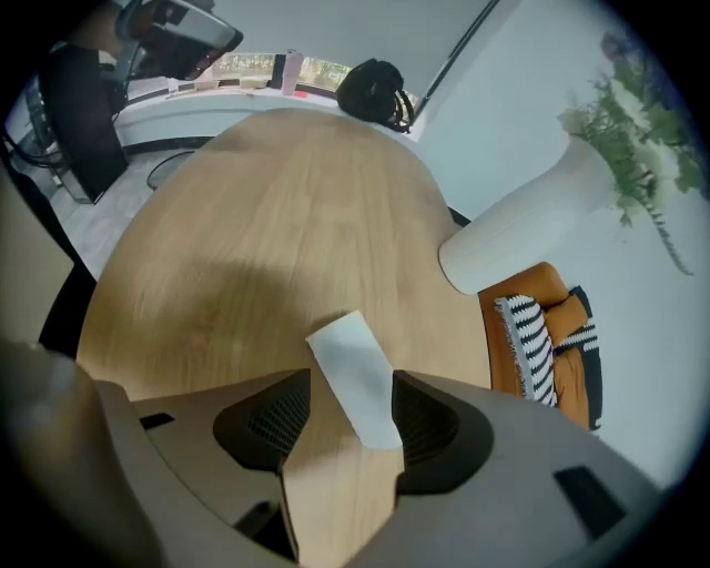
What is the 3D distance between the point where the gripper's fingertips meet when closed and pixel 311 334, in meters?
0.042

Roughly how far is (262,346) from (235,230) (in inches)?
4.67

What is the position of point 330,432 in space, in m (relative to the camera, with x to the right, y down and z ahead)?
(-0.017, 0.112, 0.108)

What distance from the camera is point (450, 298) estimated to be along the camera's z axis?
0.208 m

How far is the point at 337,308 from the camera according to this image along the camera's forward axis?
0.152 m

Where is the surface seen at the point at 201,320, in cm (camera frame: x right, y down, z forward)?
(-12.0, 2.4, 10.7)

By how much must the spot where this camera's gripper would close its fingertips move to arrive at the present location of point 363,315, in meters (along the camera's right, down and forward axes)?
(0.018, -0.028, 0.052)

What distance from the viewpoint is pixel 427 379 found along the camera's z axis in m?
0.080

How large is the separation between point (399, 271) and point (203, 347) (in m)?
0.207

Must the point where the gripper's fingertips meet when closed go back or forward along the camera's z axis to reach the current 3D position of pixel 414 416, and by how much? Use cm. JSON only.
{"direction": "back", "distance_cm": 3.6}

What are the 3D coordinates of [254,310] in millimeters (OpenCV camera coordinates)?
(-79, 17, 126)

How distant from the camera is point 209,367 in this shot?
0.097 metres

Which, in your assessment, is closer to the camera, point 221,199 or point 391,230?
point 221,199

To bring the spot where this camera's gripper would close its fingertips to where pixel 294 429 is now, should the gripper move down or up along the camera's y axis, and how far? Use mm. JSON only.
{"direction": "down", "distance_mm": 23}

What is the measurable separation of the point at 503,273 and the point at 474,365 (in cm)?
12.5

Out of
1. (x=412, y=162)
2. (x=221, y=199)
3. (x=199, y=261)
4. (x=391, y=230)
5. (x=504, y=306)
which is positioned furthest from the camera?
(x=504, y=306)

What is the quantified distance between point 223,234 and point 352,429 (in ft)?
0.699

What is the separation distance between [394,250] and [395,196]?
122 millimetres

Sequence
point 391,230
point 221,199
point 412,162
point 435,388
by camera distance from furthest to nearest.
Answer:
point 412,162 → point 391,230 → point 221,199 → point 435,388

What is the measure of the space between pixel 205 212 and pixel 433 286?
28.5 cm

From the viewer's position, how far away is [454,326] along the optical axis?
0.191 meters

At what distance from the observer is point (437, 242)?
248 mm

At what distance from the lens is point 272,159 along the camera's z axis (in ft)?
0.674

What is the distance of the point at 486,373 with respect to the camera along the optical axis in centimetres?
18.2

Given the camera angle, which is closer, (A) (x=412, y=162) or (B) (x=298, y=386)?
(B) (x=298, y=386)

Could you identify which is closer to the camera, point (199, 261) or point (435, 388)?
point (435, 388)

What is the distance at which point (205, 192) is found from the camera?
5.80 inches
